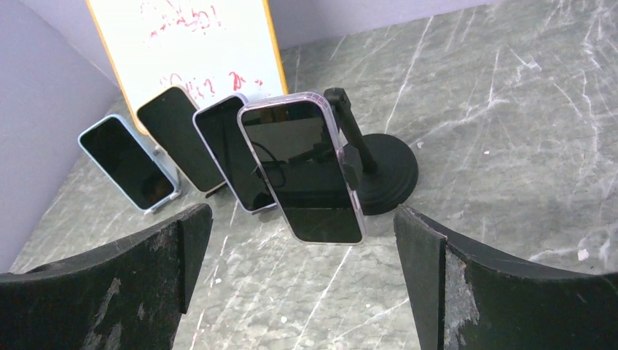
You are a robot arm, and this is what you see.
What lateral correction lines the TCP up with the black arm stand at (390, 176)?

9 centimeters to the right

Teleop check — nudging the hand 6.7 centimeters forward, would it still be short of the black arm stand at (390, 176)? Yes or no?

yes

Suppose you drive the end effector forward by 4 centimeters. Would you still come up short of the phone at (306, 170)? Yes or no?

yes

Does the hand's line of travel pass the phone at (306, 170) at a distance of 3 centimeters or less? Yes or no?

no

